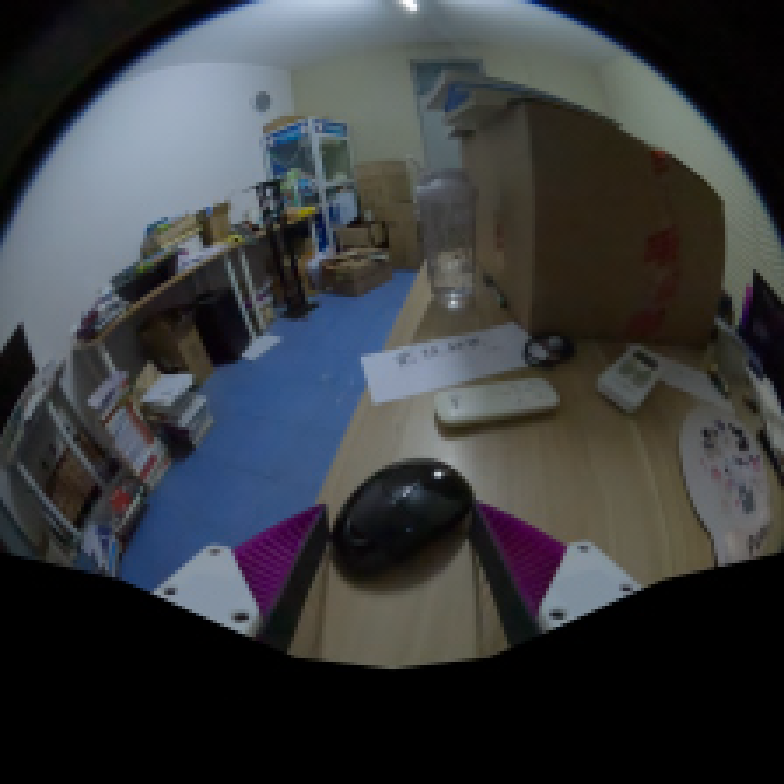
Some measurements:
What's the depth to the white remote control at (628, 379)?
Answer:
10.3 inches.
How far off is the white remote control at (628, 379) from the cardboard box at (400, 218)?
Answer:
118.2 inches.
